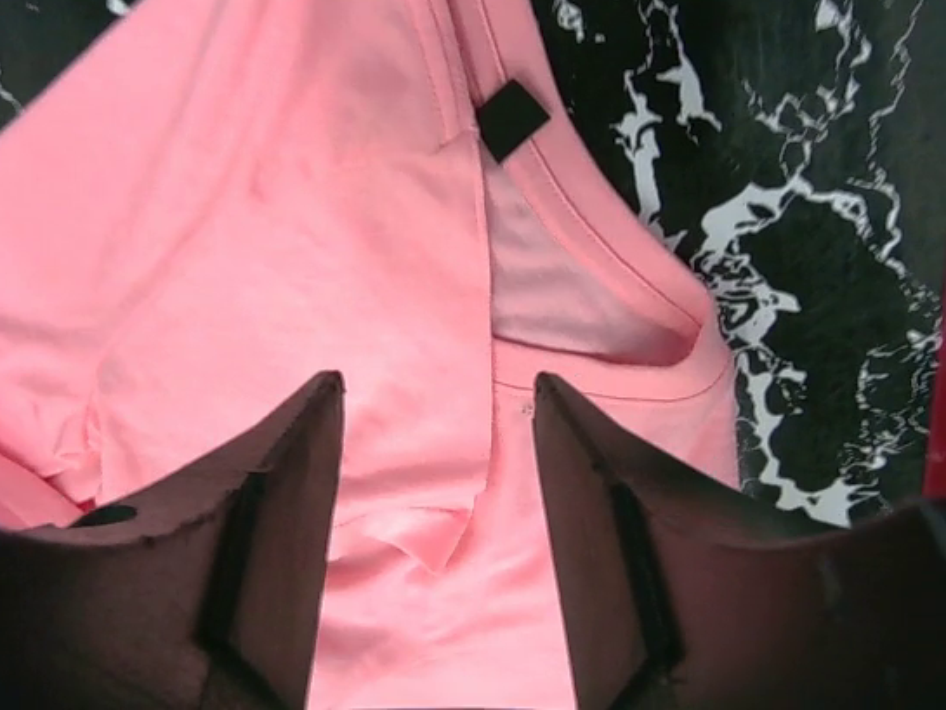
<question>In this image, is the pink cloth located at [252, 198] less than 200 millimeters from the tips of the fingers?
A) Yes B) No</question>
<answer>A) Yes</answer>
